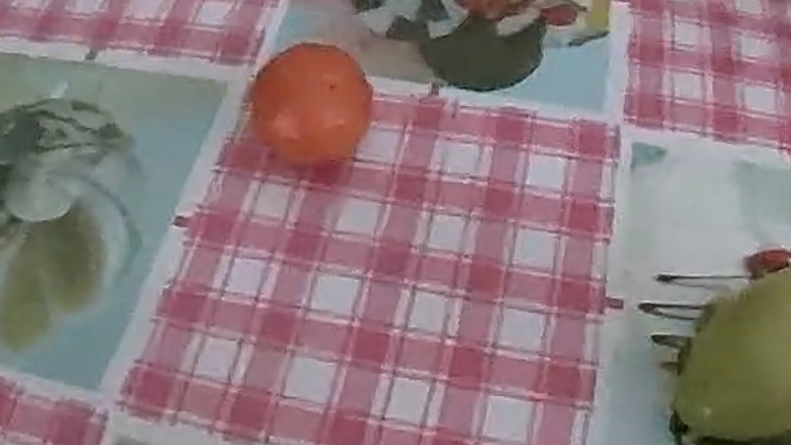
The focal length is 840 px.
If the green fruit located at (768, 351) were knocked directly away from the orange fruit located at (309, 102), would it slide toward the left or right edge of the picture?
right
Suppose the frame gets spun around a half turn. Would the green fruit located at (768, 351) then be to the left or right of the orange fruit located at (309, 102)?
left
A caption banner slides in from one edge of the photo. From which edge, bottom or top, must it come to cover the green fruit located at (768, 351) before the orange fruit located at (309, 102)?
bottom
Tearing strips off a print of this image starting at its top, which of the orange fruit located at (309, 102) or the green fruit located at (768, 351) is torn away first?
the orange fruit
